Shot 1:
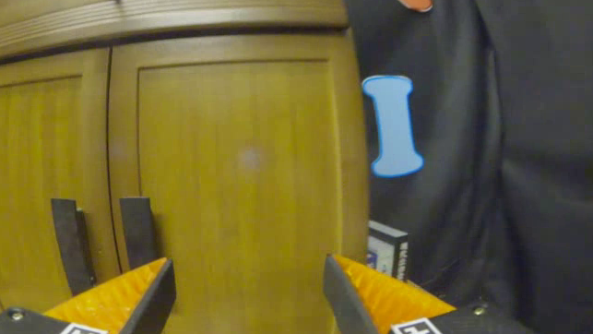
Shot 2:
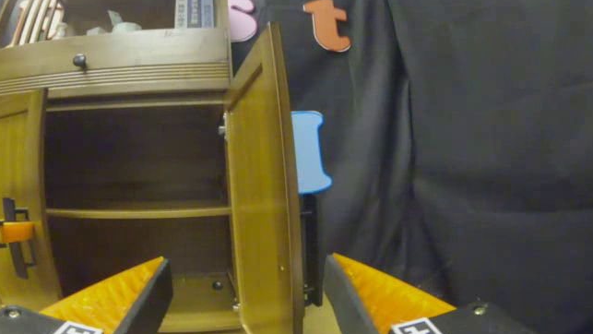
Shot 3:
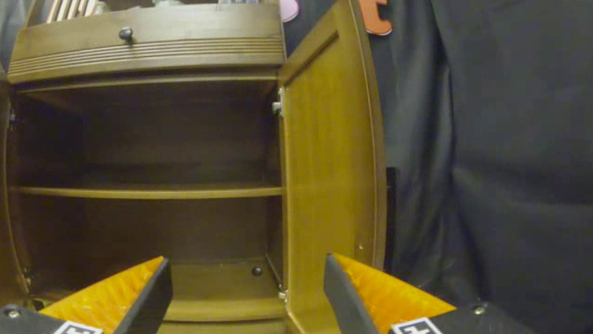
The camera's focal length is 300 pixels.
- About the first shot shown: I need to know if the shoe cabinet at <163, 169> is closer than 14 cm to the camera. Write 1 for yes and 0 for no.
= 0
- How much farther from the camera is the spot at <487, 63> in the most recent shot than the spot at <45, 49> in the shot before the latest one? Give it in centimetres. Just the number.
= 63
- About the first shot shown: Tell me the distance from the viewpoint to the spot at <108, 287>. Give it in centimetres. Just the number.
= 10
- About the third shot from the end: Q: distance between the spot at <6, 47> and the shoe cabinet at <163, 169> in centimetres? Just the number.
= 30
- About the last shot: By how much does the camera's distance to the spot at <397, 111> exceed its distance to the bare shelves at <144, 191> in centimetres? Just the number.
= 70
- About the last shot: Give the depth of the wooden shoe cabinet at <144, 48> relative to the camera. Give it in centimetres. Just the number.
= 43
